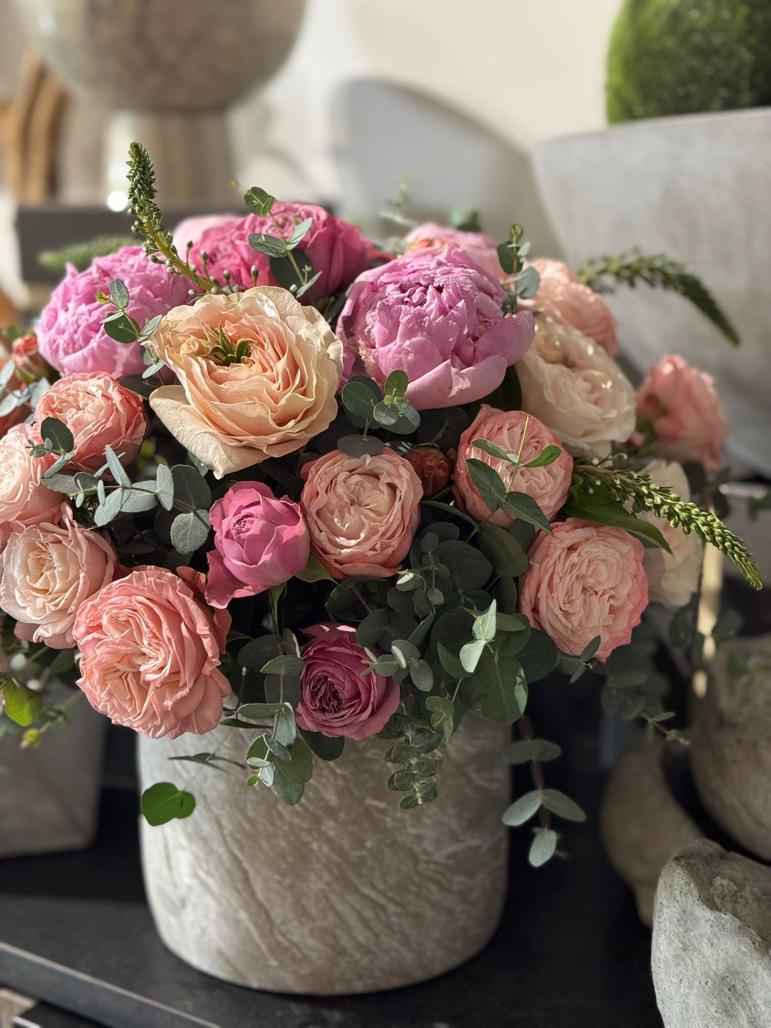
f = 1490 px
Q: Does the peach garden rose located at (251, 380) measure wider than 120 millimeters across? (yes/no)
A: no
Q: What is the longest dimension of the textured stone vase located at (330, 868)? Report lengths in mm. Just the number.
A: 187
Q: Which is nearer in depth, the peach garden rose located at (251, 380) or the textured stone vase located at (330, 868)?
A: peach garden rose
